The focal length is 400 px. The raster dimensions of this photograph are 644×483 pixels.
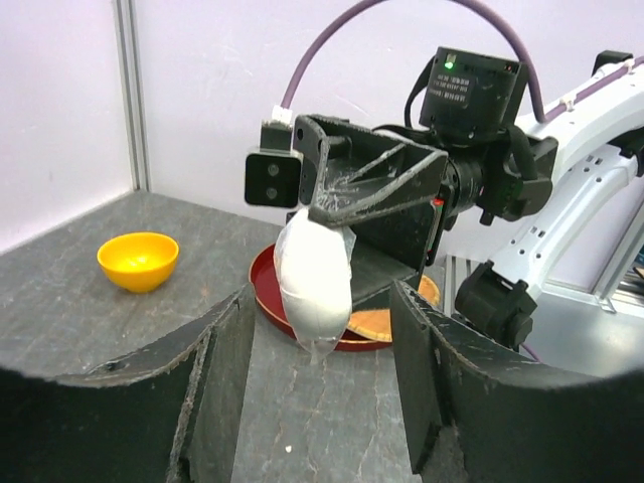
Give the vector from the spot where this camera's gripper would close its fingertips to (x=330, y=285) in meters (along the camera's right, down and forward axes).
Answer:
(0.003, -0.004, -0.016)

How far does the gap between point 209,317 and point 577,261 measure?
820 millimetres

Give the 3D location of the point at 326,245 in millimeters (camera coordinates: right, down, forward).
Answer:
(0, 1, 141)

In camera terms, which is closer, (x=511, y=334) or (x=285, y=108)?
(x=285, y=108)

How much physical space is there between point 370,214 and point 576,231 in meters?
0.405

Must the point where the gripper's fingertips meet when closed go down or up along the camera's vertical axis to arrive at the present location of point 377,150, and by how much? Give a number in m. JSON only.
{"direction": "up", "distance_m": 0.069}

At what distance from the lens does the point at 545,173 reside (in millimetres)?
325

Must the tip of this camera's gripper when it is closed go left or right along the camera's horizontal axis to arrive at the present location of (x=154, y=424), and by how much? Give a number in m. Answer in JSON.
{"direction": "left", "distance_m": 0.025}

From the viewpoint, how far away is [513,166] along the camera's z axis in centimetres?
30.4

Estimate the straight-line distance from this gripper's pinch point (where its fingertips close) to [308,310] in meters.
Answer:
0.018

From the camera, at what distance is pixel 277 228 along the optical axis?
830 mm

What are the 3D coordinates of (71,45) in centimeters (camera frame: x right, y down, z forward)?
(-45.4, -35.1, 69.2)

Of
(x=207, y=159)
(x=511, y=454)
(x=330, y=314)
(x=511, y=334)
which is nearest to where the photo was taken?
(x=511, y=454)

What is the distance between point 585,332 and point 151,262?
72.0cm

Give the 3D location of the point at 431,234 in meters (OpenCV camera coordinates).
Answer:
(0.055, -0.004, 0.212)

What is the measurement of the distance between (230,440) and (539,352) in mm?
607

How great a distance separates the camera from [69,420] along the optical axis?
0.045m

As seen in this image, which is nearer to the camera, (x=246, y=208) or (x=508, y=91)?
(x=508, y=91)

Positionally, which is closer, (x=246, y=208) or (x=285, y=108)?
(x=285, y=108)

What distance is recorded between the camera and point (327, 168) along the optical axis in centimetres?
19.7

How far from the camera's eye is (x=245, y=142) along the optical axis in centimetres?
83.5

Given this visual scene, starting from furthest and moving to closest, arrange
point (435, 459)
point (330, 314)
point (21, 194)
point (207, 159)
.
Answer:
point (207, 159) → point (21, 194) → point (330, 314) → point (435, 459)

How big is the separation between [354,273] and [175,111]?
0.789 metres

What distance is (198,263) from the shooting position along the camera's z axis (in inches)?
26.93

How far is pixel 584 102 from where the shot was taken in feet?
1.215

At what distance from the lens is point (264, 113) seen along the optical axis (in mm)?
794

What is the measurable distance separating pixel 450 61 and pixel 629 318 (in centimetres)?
69.6
